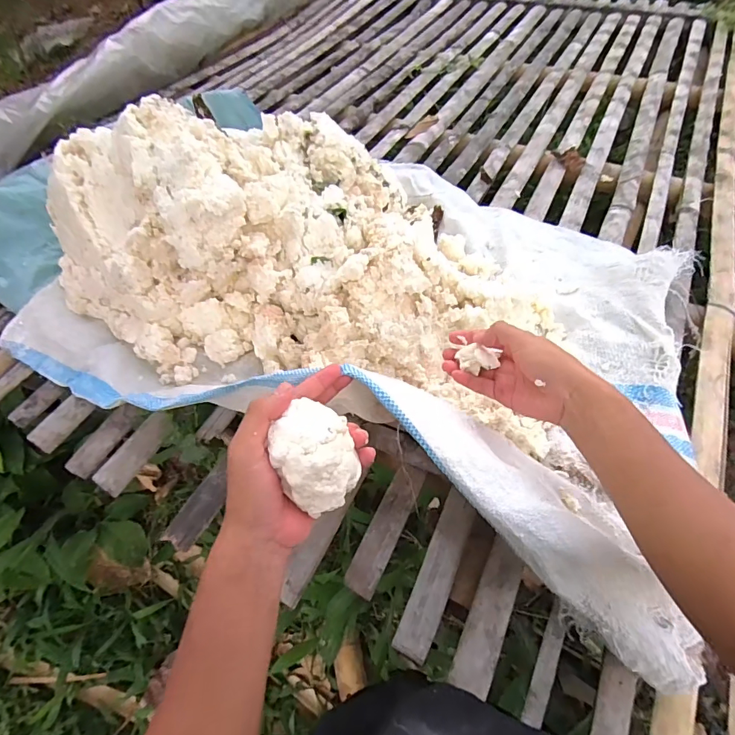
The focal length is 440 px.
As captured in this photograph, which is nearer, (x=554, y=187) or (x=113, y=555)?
(x=554, y=187)

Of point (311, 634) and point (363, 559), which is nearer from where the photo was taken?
point (363, 559)

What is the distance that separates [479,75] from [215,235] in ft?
3.15

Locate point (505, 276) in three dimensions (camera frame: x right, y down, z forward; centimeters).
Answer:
(22.4, -14.9, 72.2)

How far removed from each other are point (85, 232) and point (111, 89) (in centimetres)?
66.4

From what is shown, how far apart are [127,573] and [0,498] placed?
0.39m

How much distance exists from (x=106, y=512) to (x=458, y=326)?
116.0cm

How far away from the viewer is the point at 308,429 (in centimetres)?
32.8

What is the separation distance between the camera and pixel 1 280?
2.461 ft

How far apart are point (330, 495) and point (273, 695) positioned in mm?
1080

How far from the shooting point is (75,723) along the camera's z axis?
1.07 metres

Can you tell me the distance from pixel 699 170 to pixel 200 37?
1.27 m

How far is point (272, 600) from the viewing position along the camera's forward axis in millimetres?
333

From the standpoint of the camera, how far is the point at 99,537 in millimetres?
1231

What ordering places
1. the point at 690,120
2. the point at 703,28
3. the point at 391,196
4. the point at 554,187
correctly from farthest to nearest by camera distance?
the point at 703,28 > the point at 690,120 > the point at 554,187 > the point at 391,196

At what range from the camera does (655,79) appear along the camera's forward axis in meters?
1.06

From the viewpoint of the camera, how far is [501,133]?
993 mm

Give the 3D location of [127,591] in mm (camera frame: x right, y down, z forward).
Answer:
(-665, 620, 1228)

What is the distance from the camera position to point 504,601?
1.500ft

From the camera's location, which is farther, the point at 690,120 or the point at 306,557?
the point at 690,120

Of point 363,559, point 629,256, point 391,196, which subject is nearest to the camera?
point 363,559

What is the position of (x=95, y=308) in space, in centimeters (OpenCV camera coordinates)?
(-40.5, -8.7, 66.0)

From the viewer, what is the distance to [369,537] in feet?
1.69
